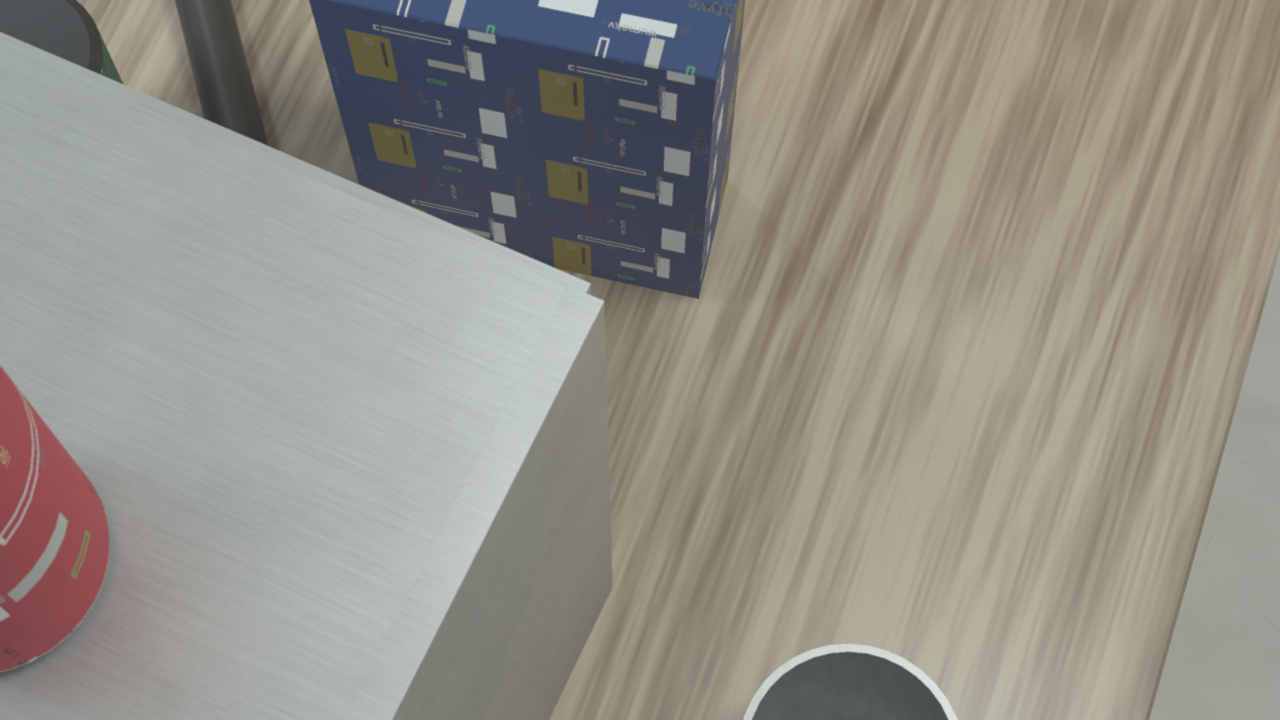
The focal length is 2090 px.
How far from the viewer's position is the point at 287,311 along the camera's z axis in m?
0.59

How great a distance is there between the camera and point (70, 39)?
33.39 inches

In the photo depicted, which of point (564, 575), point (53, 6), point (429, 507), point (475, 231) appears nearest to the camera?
point (429, 507)

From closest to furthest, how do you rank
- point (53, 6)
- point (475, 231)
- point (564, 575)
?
1. point (564, 575)
2. point (53, 6)
3. point (475, 231)

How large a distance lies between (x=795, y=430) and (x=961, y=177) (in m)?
0.14

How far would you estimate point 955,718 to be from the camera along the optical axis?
0.78 meters

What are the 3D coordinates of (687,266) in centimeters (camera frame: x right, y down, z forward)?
(2.0, -4.0, 89.6)

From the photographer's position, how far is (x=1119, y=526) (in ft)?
2.92

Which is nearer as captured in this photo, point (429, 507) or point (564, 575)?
point (429, 507)

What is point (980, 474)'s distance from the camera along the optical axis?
0.90 m

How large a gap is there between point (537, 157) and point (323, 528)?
296 millimetres

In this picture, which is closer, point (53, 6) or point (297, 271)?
point (297, 271)

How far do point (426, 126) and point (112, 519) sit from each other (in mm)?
300

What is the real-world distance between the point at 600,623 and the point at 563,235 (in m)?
0.17

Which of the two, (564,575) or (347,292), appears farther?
(564,575)

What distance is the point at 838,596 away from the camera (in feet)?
2.88

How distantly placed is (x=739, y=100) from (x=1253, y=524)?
81.4 centimetres

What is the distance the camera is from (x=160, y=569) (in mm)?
563

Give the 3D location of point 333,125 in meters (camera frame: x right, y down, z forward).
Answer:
(-0.140, -0.107, 0.958)

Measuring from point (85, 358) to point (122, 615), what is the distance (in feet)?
0.25

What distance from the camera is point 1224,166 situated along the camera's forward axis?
0.95m

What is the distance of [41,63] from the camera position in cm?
62.0

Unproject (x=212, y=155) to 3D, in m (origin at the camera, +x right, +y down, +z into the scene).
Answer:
(-0.124, -0.060, 0.609)
